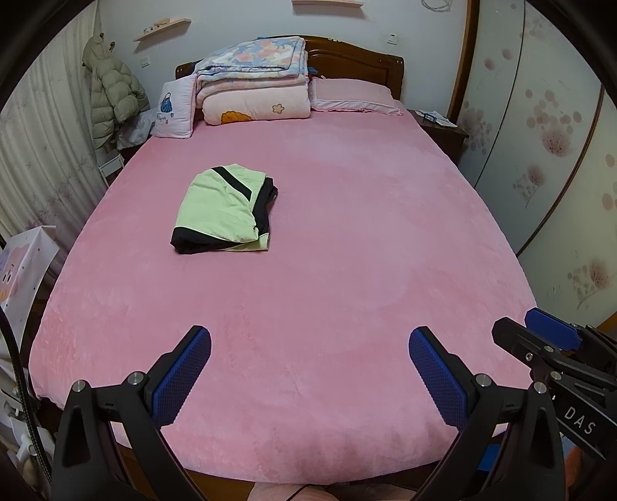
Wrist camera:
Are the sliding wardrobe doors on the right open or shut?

The wardrobe doors look shut.

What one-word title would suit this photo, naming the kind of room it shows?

Bedroom

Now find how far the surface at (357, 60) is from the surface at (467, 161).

roughly 123.7 cm

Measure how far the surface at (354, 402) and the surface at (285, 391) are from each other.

roughly 14.2 cm

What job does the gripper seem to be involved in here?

It seems to be folding clothing, or about to handle a garment that has been folded.

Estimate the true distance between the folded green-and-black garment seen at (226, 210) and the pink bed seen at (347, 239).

roughly 37.1 cm

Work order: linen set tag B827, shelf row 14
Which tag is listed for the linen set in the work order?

The linen set's tag is B827.

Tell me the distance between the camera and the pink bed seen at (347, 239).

roughly 68.2 cm

